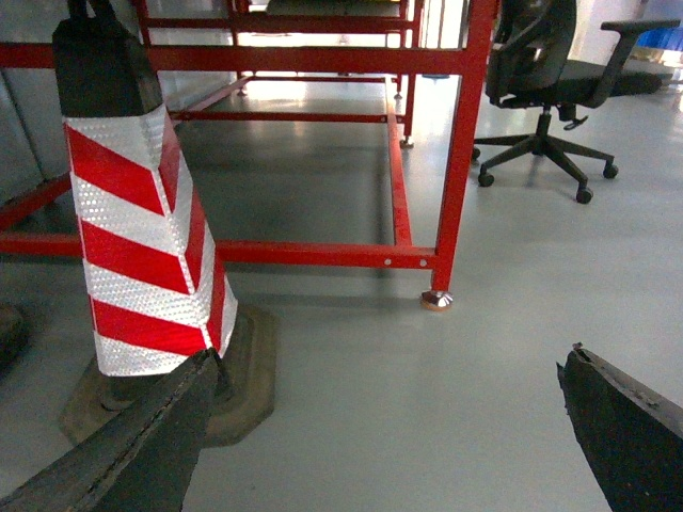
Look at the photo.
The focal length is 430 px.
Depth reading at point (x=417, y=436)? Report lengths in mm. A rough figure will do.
745 mm.
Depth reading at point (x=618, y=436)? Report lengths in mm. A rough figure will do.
79 mm.
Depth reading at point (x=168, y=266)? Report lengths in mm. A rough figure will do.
652 mm.
